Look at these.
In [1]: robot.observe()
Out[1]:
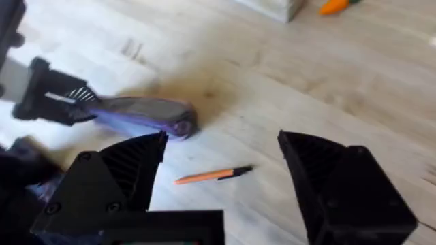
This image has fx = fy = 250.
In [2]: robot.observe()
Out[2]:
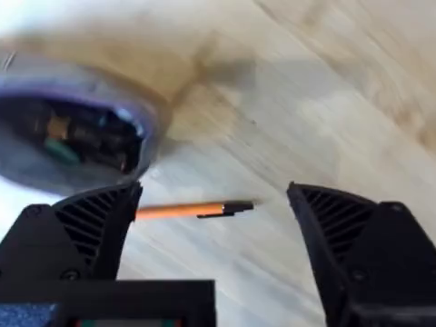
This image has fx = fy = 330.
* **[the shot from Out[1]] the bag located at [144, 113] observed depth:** 41.3 cm.
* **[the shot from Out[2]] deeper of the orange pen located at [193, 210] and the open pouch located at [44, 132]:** The orange pen.
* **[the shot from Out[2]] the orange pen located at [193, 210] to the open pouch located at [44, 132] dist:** 17.6 cm.
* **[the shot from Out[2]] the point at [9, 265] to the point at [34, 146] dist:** 23.5 cm.
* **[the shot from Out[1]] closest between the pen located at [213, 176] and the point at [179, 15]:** The pen located at [213, 176].
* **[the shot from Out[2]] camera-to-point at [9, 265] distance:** 11.1 cm.
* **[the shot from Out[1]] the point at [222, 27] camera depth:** 52.1 cm.
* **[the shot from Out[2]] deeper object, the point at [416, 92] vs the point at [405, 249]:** The point at [416, 92].
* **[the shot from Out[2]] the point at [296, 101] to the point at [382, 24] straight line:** 11.1 cm.
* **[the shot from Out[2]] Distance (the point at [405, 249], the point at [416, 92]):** 30.2 cm.
